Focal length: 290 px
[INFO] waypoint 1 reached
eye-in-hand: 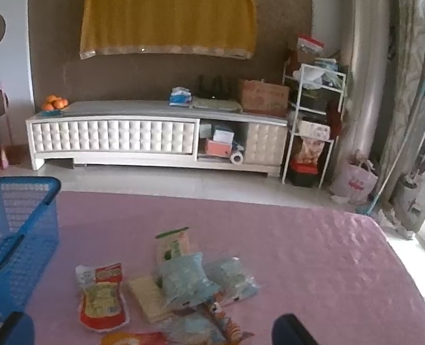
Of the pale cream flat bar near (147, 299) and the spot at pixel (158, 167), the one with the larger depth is the spot at pixel (158, 167).
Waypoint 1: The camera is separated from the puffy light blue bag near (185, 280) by 0.4 m.
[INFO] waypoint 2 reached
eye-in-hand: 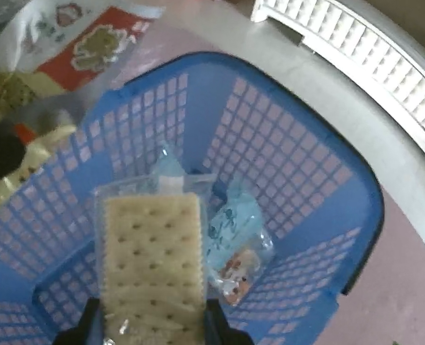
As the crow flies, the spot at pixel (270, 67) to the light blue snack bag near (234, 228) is 1.2 m.
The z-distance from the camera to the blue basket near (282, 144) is 0.2 m.
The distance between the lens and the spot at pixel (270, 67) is 1.3 m.
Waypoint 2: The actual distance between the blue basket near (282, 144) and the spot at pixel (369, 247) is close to 0.1 m.
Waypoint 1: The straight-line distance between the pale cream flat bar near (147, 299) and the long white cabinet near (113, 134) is 1.5 m.
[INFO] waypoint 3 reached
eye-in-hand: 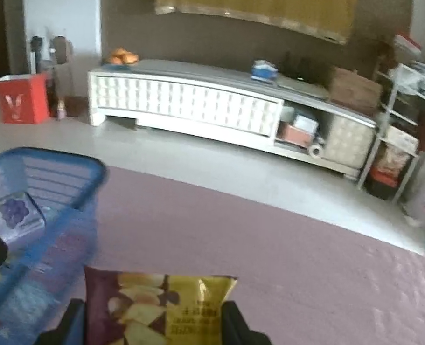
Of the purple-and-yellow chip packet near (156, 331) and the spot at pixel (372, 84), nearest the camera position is the purple-and-yellow chip packet near (156, 331).
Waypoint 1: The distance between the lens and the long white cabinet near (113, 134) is 1.8 m.
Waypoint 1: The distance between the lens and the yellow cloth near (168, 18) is 1.7 m.
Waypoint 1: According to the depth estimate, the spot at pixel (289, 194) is 1.8 m from the camera.
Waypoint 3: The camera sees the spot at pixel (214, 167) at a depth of 1.5 m.
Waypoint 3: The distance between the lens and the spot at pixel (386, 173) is 1.5 m.
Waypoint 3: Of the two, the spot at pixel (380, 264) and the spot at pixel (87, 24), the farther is the spot at pixel (87, 24).
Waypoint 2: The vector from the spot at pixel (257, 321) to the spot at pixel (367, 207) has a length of 0.1 m.
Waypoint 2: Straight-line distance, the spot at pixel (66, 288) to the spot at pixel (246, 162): 0.2 m.
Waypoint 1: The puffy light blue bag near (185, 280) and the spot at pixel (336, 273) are 0.3 m apart.
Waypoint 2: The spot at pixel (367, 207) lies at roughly 0.2 m from the camera.
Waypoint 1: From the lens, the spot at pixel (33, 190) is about 0.5 m away.
